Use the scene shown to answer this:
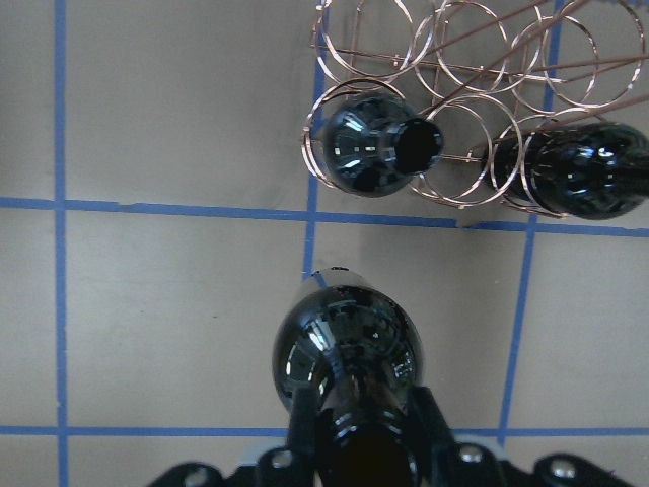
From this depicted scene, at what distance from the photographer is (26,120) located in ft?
1.443

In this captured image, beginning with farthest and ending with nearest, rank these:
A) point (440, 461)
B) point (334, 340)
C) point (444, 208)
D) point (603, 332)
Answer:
point (603, 332) → point (444, 208) → point (334, 340) → point (440, 461)

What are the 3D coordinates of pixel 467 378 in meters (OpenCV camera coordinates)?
(0.154, 0.156, 0.526)

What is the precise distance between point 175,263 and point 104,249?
70 mm

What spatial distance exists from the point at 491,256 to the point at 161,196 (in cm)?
34.8

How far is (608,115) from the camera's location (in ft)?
1.631

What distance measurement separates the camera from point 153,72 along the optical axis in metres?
0.445

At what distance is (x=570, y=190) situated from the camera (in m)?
0.339

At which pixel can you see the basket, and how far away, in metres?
(322, 51), 0.454 metres

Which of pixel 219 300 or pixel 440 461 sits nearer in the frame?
pixel 440 461

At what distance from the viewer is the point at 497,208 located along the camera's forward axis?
1.635ft

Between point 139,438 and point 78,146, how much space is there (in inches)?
12.16

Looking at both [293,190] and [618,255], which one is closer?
[293,190]

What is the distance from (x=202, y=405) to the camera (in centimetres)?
50.1

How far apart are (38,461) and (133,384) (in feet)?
0.438

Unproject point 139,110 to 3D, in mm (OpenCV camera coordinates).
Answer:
(-183, -125, 448)

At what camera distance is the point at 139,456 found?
503 millimetres

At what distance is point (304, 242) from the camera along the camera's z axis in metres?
0.484
